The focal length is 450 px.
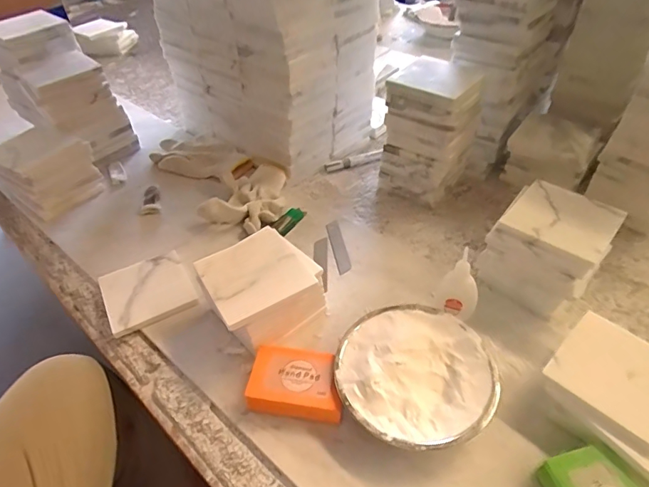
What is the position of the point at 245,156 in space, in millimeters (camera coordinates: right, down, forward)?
(-133, -146, 768)

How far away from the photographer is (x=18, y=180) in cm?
65.4

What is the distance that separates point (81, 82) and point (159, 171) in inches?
6.79

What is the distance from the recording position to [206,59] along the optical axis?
0.727 meters

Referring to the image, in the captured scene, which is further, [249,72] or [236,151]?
[236,151]

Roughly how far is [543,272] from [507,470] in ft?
0.674

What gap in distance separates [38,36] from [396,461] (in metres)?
0.812

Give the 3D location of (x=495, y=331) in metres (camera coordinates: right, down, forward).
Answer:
(0.194, 0.100, 0.515)

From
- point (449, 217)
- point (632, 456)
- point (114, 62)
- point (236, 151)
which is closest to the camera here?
point (632, 456)

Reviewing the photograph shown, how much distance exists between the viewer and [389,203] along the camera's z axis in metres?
0.709

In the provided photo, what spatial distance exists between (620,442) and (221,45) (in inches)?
26.41

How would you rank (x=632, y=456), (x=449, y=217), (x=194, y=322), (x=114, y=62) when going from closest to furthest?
(x=632, y=456) < (x=194, y=322) < (x=449, y=217) < (x=114, y=62)

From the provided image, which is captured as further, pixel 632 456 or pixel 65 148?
pixel 65 148

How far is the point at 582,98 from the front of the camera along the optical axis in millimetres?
720

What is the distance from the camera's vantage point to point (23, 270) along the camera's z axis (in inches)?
72.84

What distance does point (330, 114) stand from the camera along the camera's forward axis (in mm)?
732

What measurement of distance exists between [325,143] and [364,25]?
0.612 ft

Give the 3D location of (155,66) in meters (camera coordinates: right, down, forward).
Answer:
(-0.414, -0.434, 1.115)

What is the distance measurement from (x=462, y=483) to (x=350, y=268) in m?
0.275

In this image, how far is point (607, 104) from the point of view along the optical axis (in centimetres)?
69.9

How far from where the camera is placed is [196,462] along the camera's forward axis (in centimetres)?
44.2

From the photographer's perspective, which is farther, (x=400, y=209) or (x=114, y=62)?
(x=114, y=62)

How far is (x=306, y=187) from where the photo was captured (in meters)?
0.746
